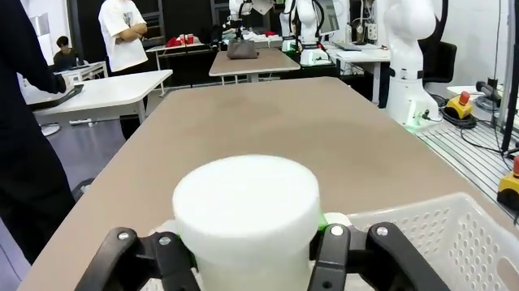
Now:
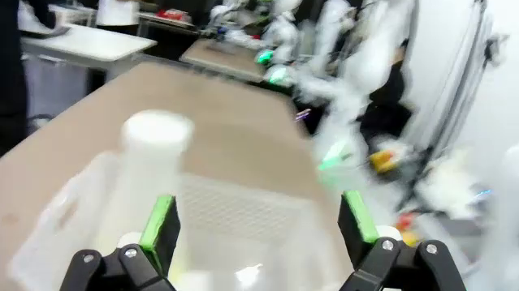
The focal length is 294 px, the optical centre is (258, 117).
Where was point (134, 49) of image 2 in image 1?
[156, 83]
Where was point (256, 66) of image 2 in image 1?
[286, 58]
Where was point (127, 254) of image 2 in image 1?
on the gripper
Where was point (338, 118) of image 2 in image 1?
[400, 80]
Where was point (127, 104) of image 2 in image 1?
[169, 143]
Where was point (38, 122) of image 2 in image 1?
[84, 190]
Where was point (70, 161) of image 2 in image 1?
hidden
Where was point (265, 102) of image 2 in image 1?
[319, 88]
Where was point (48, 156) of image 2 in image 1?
[90, 246]
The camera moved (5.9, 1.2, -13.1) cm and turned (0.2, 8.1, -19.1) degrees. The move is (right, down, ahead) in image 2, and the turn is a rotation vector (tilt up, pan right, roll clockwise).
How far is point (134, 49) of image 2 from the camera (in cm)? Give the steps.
Same point in image 1: (156, 83)
Lens distortion: too large to triangulate
Depth ≈ 129.9 cm
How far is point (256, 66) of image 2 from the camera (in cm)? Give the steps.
Same point in image 1: (286, 58)
Lens distortion: small
Corrected for the turn = (286, 58) rotated by (-0.2, -8.1, 19.1) degrees = (263, 65)
Disparity in x = 263 - 256 = 7 px, too small to triangulate
Depth ≈ 237.7 cm
